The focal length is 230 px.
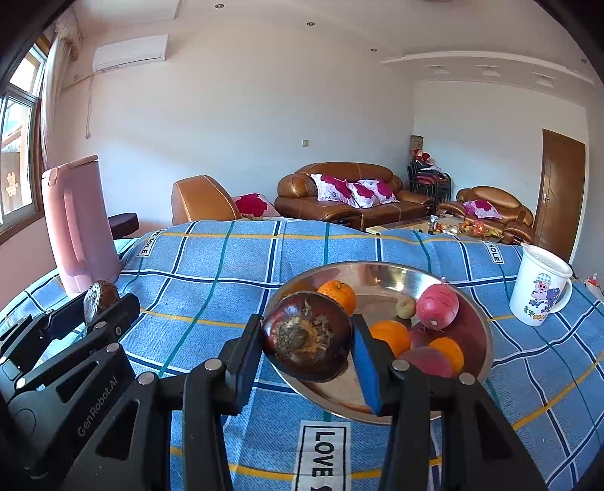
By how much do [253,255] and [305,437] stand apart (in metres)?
0.261

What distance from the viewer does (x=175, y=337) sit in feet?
0.725

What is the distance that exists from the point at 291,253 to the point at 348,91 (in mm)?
3462

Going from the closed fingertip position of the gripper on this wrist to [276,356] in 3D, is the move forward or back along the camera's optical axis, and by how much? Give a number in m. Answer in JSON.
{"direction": "back", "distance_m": 0.029}

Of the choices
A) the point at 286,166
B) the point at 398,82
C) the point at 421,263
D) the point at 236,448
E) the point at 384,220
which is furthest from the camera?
the point at 398,82

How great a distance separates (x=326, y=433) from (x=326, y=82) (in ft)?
11.365

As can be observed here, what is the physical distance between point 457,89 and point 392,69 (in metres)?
1.284

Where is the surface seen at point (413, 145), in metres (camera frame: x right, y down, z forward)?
(2.123, -2.217, 3.759)

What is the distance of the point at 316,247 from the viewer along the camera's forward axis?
13.37 inches

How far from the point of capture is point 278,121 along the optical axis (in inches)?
93.48

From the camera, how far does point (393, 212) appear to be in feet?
8.329

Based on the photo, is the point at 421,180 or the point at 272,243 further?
the point at 421,180

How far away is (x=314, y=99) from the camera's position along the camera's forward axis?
98.24 inches

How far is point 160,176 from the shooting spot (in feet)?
6.229

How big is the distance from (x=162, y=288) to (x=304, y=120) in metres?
2.880

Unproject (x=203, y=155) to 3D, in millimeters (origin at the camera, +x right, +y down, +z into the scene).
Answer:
(-1053, -1085, 2079)

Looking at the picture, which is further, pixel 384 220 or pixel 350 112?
pixel 350 112

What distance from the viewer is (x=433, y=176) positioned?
323.9cm

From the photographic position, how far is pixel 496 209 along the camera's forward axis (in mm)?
2496

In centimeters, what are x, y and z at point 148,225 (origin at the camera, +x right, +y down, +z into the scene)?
(-162.2, -36.0, 199.0)

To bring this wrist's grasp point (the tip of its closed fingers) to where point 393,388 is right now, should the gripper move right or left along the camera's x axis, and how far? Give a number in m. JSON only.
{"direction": "right", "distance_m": 0.029}

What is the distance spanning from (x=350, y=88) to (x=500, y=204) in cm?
283.2

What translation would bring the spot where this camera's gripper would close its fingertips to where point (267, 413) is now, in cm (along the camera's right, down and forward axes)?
(-2.9, 8.0, 1.8)

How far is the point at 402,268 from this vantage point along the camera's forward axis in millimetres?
297

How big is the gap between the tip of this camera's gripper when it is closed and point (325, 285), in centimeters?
13.5

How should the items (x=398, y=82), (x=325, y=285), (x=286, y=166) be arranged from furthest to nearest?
(x=398, y=82) → (x=286, y=166) → (x=325, y=285)

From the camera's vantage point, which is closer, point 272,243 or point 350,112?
point 272,243
